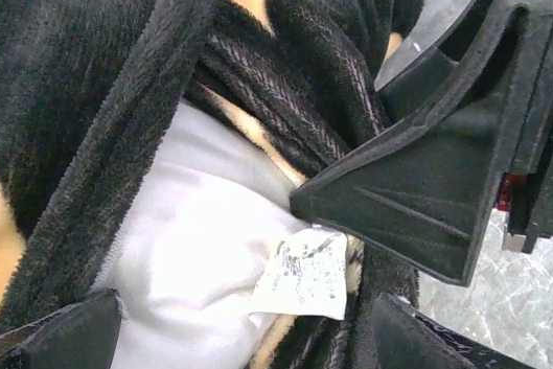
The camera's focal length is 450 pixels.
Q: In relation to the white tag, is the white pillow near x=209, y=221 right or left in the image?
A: Left
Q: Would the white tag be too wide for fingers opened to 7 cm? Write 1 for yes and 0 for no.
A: 0
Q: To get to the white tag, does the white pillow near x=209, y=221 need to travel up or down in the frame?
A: Down
